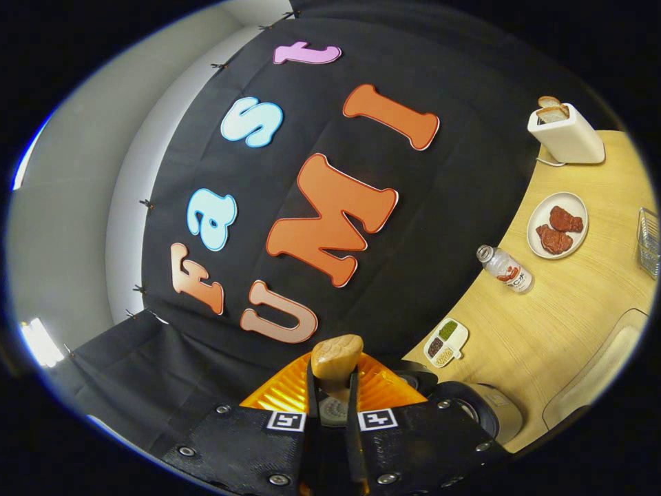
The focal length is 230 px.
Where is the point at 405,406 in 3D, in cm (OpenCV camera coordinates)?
(3.1, 7.3, 6.4)

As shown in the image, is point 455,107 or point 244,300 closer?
point 455,107

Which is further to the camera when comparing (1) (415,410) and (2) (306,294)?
(2) (306,294)

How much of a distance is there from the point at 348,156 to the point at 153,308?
1.298m

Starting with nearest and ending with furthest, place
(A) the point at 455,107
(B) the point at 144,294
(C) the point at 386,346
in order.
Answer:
(A) the point at 455,107 < (C) the point at 386,346 < (B) the point at 144,294

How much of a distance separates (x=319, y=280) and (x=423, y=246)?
1.120 ft

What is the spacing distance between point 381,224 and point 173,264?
88.9 centimetres

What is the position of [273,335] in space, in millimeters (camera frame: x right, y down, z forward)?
(-232, 404, 818)

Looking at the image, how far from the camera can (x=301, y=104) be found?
1.789 feet

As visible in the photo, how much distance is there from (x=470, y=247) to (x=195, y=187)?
0.970m

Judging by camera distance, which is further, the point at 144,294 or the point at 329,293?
the point at 144,294

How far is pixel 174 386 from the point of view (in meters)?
0.586

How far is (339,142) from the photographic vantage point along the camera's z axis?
22.34 inches

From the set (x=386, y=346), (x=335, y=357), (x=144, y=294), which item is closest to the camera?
(x=335, y=357)

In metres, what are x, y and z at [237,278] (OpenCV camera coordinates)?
(-0.339, 0.126, 0.751)

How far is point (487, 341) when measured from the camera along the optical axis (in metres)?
0.438

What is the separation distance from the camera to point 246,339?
89.0 centimetres

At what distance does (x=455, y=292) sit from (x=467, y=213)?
294mm

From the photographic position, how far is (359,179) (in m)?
0.587

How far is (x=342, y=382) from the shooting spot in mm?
103

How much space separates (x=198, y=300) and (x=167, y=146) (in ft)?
2.595

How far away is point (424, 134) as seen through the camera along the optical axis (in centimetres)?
52.5

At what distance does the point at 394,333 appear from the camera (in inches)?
28.03
